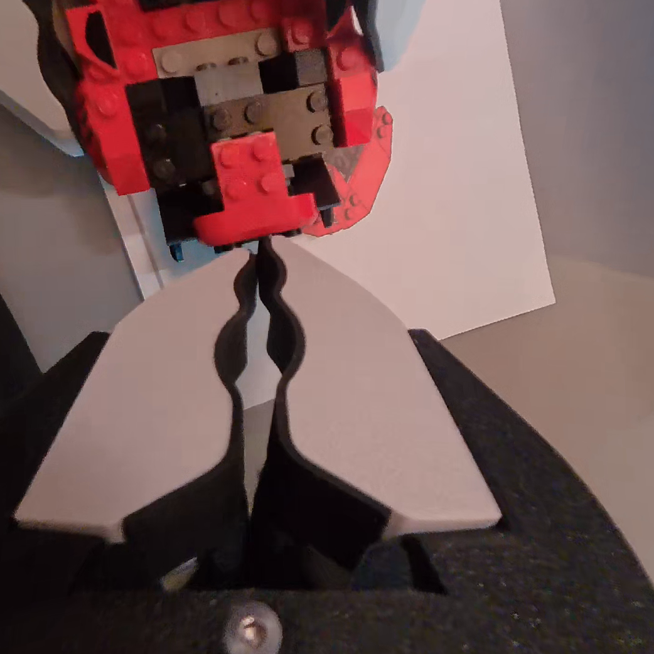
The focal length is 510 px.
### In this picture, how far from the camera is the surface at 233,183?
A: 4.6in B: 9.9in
A

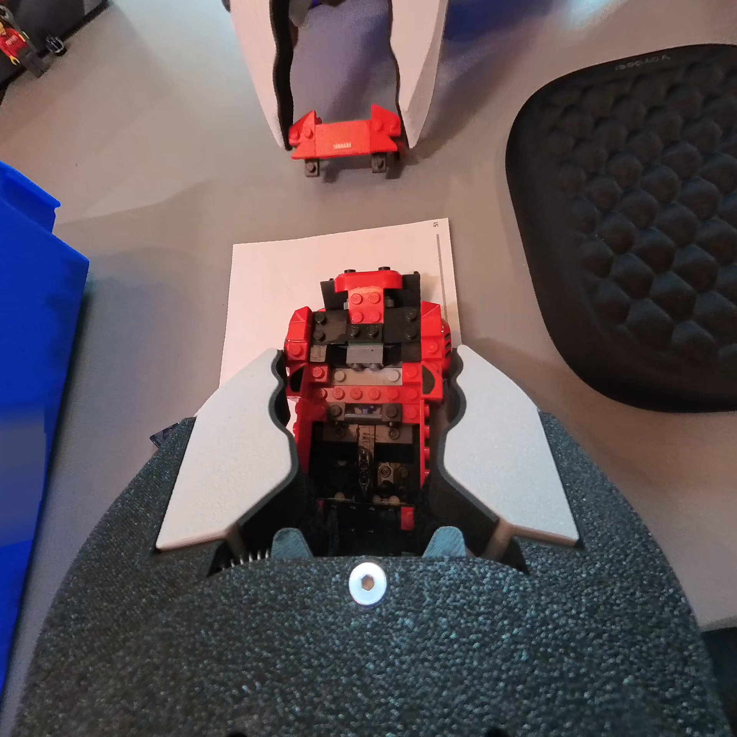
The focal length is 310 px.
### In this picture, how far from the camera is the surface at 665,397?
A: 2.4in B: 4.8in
B

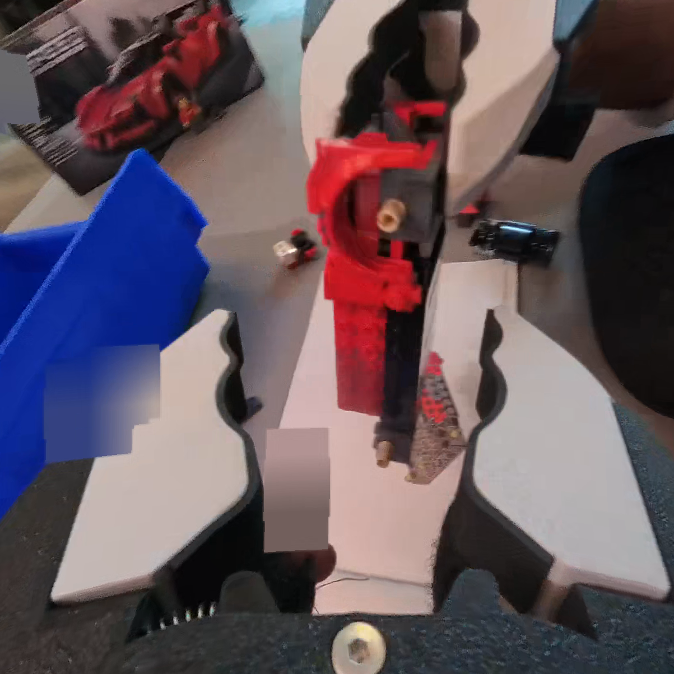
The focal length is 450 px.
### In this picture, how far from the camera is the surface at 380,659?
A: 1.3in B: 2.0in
B

